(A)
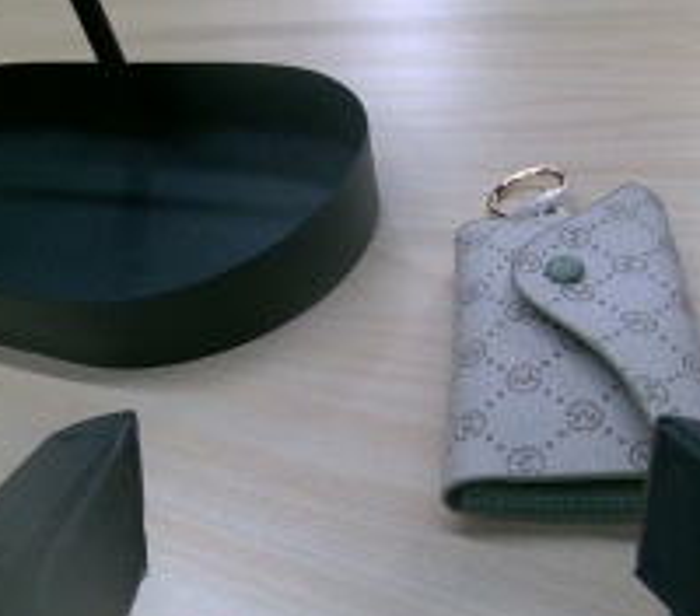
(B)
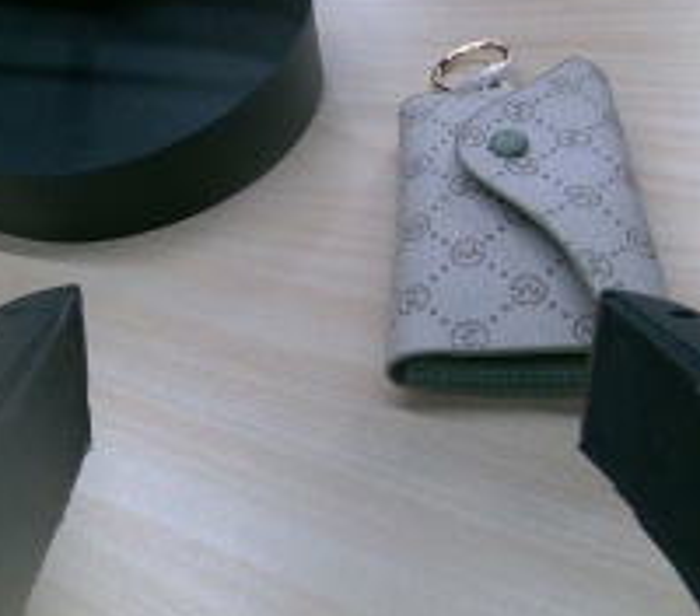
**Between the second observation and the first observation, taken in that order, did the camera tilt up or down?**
up

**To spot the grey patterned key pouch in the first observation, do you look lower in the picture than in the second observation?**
yes

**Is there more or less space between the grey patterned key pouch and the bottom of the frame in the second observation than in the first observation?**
more

